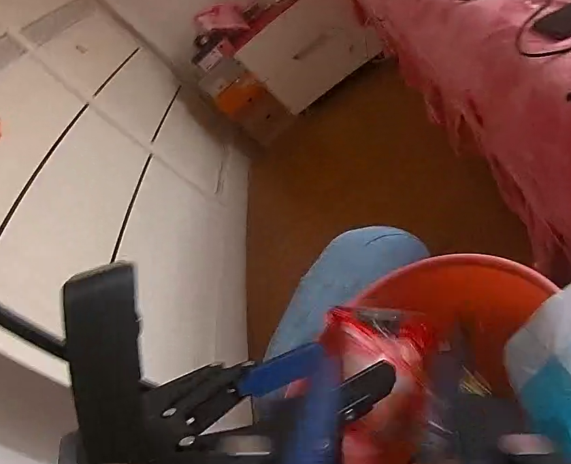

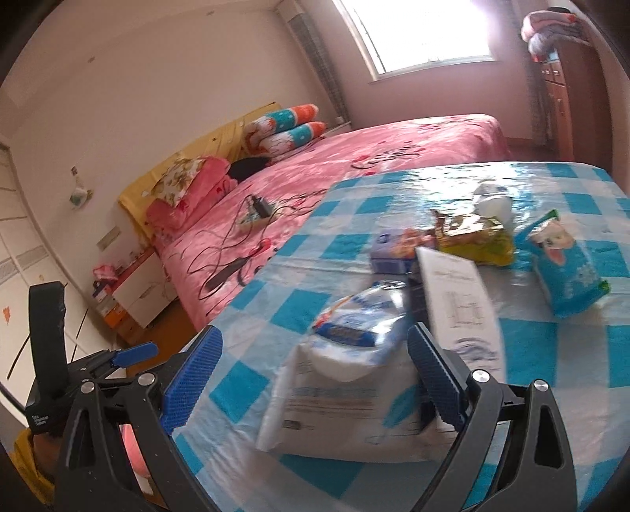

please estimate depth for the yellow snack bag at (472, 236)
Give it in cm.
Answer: About 18.6 cm from the camera.
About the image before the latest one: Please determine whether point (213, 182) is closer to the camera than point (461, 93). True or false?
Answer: False
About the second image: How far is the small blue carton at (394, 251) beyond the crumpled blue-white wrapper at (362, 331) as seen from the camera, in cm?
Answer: The gap is 8.4 cm.
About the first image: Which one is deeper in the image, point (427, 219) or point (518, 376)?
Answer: Point (427, 219) is the more distant one.
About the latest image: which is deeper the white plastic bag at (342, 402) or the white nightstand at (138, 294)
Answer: The white nightstand is deeper.
